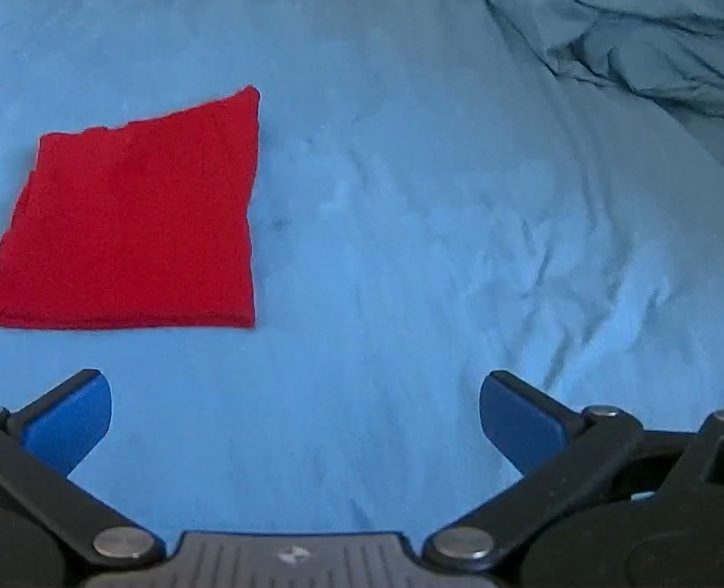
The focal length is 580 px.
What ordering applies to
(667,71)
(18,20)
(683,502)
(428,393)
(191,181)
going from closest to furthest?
(683,502) < (428,393) < (191,181) < (667,71) < (18,20)

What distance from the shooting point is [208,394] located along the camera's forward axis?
36.8cm

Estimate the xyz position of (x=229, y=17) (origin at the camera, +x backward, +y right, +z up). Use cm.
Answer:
(-80.8, -20.0, 43.1)

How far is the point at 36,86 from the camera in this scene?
2.121ft

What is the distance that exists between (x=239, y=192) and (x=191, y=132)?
0.380 ft

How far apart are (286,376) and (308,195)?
0.196m

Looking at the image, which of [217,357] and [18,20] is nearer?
[217,357]

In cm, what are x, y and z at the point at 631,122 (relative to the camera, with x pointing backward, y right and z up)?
(-63.8, 33.9, 20.3)

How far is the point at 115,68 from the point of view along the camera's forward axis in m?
0.679

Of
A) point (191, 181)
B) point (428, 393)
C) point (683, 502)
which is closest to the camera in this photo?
point (683, 502)

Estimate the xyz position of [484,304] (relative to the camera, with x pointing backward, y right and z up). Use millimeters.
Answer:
(-442, 96, -8)

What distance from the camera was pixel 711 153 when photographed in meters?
0.629

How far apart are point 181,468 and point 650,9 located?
703mm

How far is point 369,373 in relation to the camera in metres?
0.393

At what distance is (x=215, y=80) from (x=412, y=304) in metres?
0.416

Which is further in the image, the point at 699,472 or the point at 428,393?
the point at 428,393

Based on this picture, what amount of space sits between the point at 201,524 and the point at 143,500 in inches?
1.51

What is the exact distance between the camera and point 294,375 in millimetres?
385

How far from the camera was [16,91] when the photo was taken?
635mm

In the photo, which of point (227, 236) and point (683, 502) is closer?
point (683, 502)

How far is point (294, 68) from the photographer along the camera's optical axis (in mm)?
689

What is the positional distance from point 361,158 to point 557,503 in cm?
52.3

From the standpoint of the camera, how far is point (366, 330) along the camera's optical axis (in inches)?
16.44
